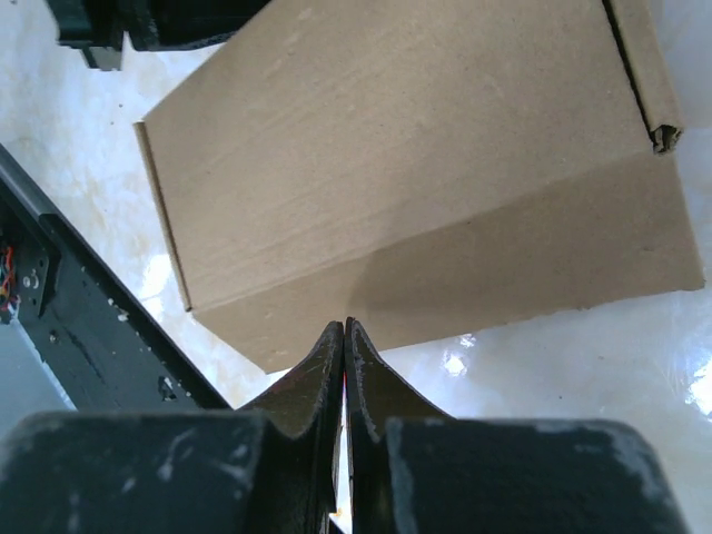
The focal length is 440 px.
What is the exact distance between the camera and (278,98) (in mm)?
148

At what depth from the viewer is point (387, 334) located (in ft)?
0.536

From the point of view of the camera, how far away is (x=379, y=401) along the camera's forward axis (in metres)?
0.082

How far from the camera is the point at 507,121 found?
107 millimetres

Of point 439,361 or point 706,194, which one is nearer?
point 706,194

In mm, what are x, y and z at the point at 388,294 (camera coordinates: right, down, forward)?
(11, 8, 146)

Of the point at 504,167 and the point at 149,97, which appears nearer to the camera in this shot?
the point at 504,167

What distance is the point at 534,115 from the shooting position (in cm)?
10.4

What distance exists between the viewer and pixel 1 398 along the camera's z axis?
1.526ft

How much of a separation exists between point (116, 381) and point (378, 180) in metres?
0.293

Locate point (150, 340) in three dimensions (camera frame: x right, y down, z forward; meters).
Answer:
(-0.144, 0.049, 0.304)

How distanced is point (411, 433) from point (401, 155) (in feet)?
0.336

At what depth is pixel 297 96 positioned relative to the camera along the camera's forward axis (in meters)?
0.143

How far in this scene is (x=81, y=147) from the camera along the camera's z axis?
12.87 inches

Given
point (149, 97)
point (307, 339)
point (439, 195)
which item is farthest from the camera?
point (149, 97)

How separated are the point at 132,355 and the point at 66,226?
0.137 m

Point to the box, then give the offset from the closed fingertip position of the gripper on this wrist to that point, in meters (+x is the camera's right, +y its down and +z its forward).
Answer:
(412,167), offset (0.020, -0.049, -0.026)

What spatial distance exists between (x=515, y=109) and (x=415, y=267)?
0.170 feet
